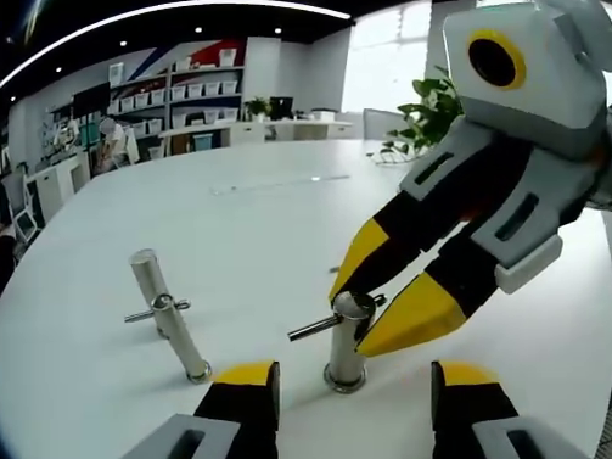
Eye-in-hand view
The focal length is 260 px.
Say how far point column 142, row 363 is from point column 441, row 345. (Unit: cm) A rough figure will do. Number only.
22
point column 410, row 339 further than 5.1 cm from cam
Yes
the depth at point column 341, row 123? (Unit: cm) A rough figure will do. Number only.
323
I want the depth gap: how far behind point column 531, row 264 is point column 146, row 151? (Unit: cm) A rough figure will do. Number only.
410
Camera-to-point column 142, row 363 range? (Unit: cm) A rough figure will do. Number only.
14
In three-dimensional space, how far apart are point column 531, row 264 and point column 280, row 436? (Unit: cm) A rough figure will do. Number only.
14
